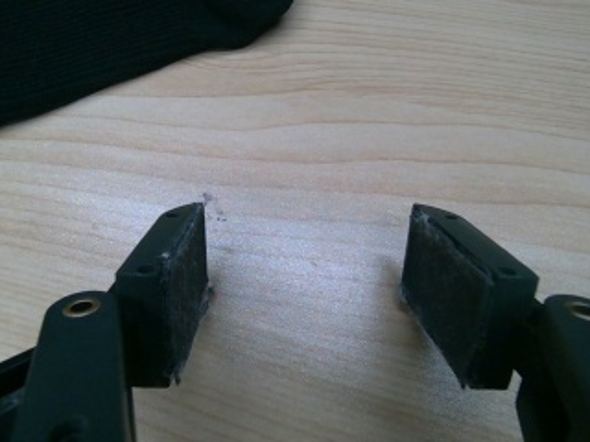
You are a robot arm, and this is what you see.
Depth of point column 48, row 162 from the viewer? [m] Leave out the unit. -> 0.122
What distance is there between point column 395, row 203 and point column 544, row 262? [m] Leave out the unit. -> 0.043
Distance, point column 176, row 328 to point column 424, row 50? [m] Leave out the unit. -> 0.141
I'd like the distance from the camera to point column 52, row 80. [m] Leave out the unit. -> 0.134
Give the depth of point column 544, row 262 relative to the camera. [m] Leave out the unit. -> 0.113
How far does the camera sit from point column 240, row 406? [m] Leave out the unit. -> 0.091
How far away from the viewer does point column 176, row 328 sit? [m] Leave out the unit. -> 0.069
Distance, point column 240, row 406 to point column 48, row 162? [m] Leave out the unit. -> 0.095
